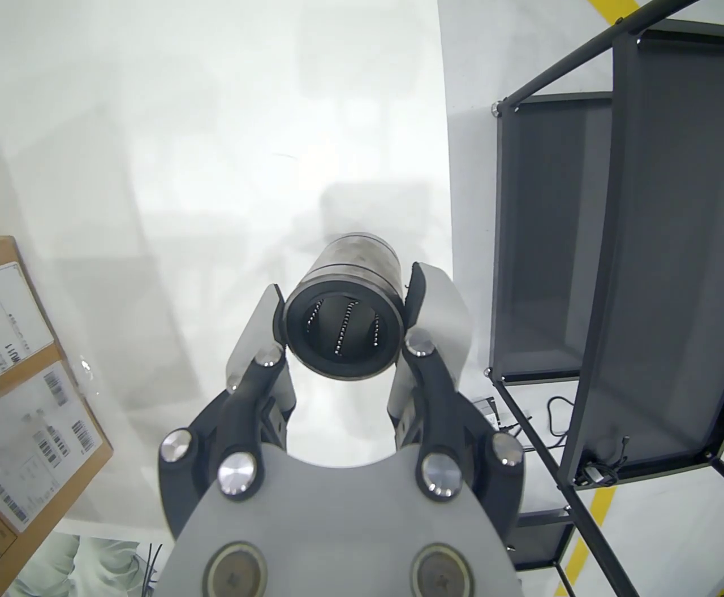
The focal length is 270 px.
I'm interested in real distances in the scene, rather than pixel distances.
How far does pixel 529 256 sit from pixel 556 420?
66.0 cm

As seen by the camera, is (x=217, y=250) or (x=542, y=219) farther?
(x=542, y=219)

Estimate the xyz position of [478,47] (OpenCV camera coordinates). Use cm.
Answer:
(33.0, -61.3, 63.6)

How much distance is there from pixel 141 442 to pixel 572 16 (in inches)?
47.90

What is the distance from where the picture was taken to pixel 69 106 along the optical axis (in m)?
0.162

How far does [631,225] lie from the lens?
0.346m

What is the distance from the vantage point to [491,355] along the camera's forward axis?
0.840 m

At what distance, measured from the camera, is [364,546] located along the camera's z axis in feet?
0.157

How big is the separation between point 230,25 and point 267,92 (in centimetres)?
4.2

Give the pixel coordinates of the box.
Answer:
(34, 429)

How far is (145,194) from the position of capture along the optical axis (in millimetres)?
179

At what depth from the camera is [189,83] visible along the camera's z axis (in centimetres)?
15.6

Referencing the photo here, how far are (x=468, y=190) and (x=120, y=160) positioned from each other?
763mm

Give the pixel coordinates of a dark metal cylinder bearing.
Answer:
[350, 305]

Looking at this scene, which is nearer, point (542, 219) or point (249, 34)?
point (249, 34)

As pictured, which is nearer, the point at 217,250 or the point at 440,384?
the point at 440,384

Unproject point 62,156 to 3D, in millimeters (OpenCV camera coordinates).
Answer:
(-200, -92, 173)

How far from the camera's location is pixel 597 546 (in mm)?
389

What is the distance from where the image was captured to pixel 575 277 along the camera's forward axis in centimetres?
72.5
